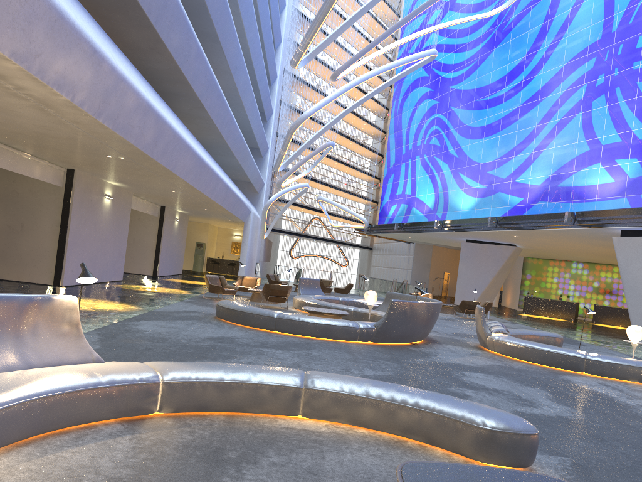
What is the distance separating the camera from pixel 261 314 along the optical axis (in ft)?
38.3

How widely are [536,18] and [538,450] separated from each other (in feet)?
90.2

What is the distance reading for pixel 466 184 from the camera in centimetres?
3171

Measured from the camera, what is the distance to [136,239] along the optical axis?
2696 cm

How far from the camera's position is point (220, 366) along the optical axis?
18.0 feet

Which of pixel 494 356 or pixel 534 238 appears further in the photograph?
pixel 534 238

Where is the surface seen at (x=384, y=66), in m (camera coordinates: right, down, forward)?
(2.95, -8.95, 25.77)

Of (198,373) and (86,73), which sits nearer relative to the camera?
(198,373)

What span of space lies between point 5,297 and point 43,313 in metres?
0.35

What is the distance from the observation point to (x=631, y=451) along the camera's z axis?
5749 mm

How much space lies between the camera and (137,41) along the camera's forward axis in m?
14.5

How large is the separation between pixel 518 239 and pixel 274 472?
28554 mm

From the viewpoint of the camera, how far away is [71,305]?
199 inches

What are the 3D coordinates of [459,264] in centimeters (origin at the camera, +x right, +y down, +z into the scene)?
(862, 28, 3450)

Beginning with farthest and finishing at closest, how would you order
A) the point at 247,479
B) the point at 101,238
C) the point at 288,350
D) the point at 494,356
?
1. the point at 101,238
2. the point at 494,356
3. the point at 288,350
4. the point at 247,479

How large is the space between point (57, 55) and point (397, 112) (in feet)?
120

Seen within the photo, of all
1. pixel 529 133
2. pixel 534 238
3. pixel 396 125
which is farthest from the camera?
pixel 396 125

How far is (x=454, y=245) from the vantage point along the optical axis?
39.4m

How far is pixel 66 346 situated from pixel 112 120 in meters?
5.74

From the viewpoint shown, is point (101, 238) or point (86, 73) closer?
point (86, 73)

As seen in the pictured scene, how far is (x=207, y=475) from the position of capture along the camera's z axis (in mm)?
3853

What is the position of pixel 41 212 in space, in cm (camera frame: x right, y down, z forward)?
(-814, -138, 1617)

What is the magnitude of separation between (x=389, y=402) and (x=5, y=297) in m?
3.47
